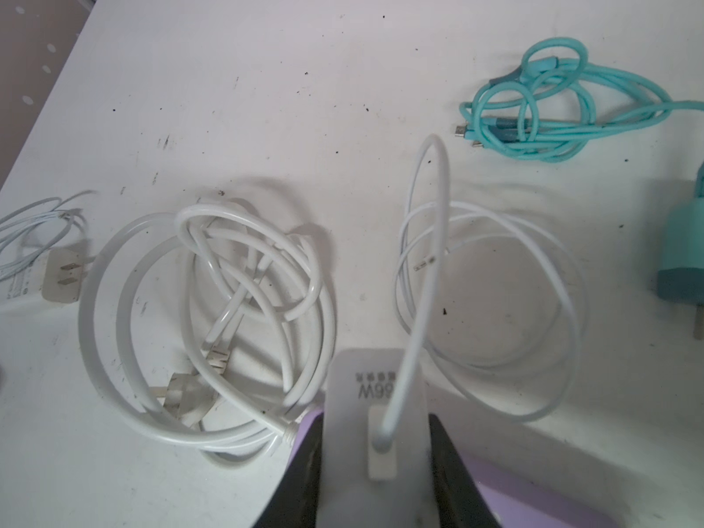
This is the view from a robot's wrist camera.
So how far away from us is the white plug at <373, 388> in this picture (cm)? Just the number.
8.4
What's the straight distance from pixel <112, 328> over to the white plug at <373, 388> (cm)? Just the number.
27.7
Which object, pixel <394, 107> or pixel <405, 496>, has more distance to the camera?
pixel <394, 107>
What distance separates pixel <586, 198> from the camera (cm)? Just the number.
16.8
Depth of pixel <505, 483> from the viewer (cm)? Just the number.
13.3
Calculate the distance from pixel <505, 483> to pixel <640, 423>. Report lengths in cm. Just the number.
7.4
Distance between pixel <394, 107> and pixel <405, 496> please
Report lengths in cm. Just the number.
23.1
Quick one: pixel <640, 423> or pixel <657, 80>, which is farther out from the camera?
pixel <657, 80>
